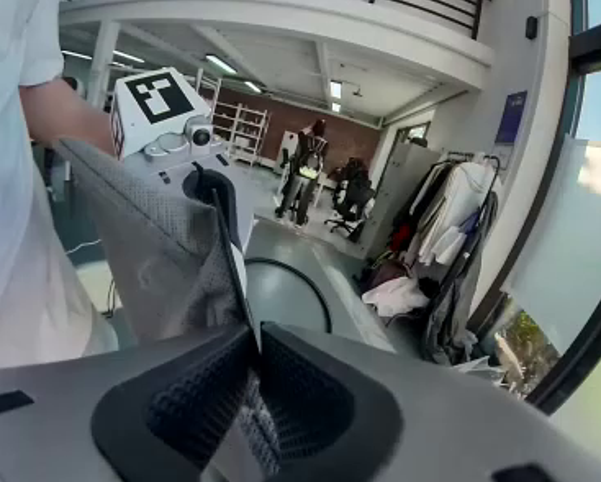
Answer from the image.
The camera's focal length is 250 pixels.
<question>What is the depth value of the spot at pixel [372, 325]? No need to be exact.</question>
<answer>217 cm</answer>
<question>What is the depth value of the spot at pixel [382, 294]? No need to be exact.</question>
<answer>231 cm</answer>
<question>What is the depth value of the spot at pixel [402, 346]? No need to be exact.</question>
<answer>201 cm</answer>
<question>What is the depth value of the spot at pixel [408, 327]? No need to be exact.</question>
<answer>230 cm</answer>
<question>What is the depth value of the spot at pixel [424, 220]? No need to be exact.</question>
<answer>209 cm</answer>
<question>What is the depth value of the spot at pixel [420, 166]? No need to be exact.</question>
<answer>325 cm</answer>
